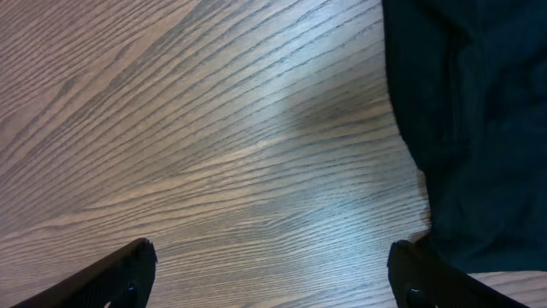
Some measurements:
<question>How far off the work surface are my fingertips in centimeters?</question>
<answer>14.5</answer>
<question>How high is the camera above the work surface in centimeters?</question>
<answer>22.1</answer>
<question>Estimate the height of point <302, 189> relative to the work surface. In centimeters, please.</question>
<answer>0.0</answer>
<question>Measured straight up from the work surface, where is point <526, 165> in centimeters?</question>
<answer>2.3</answer>
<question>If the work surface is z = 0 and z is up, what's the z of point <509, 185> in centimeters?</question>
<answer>2.3</answer>
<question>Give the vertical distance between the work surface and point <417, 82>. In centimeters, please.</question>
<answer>1.6</answer>
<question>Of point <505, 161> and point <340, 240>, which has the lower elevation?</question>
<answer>point <340, 240></answer>
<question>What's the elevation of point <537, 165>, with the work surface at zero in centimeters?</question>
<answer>2.3</answer>
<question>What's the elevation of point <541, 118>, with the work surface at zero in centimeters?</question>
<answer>2.2</answer>
